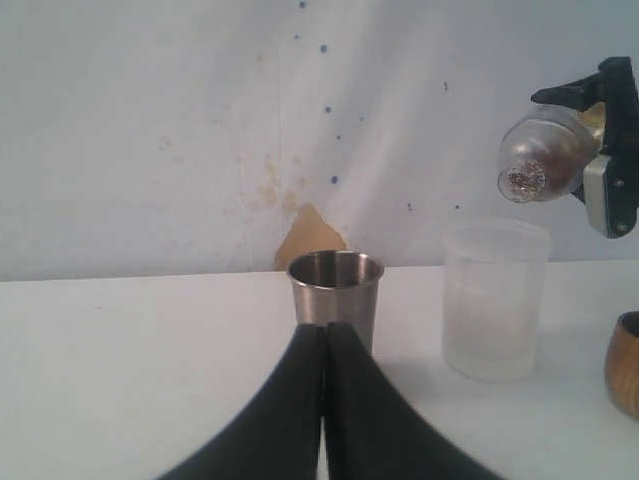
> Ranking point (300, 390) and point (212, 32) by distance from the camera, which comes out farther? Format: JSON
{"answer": "point (212, 32)"}
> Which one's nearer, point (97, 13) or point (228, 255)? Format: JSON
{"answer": "point (97, 13)"}
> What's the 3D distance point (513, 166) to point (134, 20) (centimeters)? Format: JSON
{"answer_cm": 50.4}
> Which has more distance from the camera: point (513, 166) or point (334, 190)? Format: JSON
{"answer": "point (334, 190)"}
